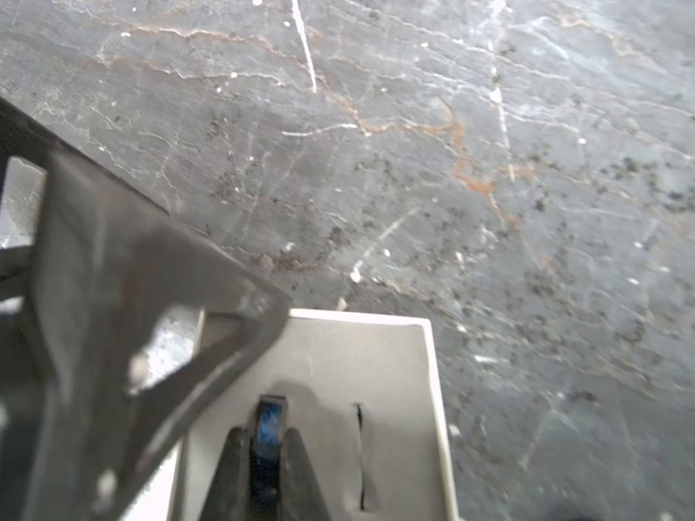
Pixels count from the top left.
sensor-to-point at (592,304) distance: 15.4 centimetres
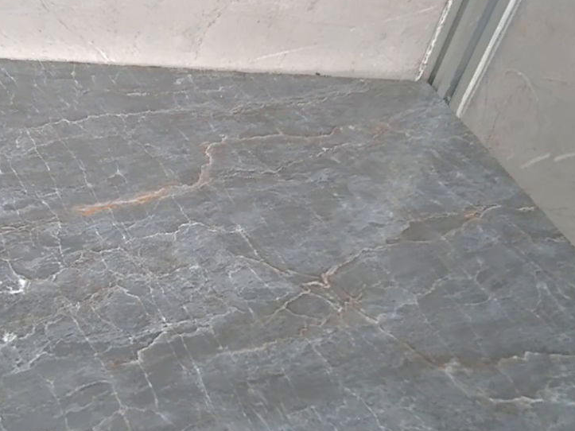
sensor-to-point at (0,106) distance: 33.1 centimetres
